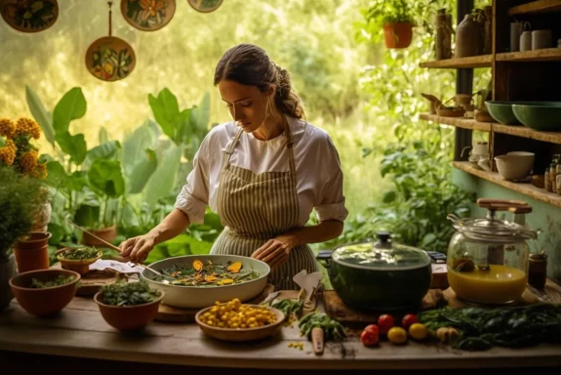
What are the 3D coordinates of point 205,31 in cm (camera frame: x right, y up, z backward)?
(-78, 162, -701)

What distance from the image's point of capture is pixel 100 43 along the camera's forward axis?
4.74 metres

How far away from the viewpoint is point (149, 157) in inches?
190

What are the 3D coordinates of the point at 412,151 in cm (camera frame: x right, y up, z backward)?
(111, 30, -571)

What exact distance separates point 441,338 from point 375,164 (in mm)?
6287

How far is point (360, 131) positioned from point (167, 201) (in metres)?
4.90

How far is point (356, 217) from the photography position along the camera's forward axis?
5528 millimetres

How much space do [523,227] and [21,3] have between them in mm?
3595

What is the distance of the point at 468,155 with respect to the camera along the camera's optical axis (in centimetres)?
404

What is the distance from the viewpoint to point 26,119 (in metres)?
2.99

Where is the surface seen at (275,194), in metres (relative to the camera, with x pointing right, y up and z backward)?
(-0.02, -0.03, -2.78)

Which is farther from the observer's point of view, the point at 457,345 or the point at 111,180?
the point at 111,180

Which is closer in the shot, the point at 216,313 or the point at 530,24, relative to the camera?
the point at 216,313

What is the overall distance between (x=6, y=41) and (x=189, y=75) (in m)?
1.63

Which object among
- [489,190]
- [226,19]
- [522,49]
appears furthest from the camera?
[226,19]

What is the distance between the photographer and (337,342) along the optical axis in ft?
6.62

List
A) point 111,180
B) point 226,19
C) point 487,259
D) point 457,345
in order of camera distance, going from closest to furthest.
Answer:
point 457,345, point 487,259, point 111,180, point 226,19

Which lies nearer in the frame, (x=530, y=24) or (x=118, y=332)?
(x=118, y=332)

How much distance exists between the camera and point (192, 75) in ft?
19.5

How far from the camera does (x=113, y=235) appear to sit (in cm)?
472

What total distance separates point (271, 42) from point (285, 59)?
0.35 meters

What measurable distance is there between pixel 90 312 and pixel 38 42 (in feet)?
10.6

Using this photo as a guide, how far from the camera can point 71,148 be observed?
4590 mm
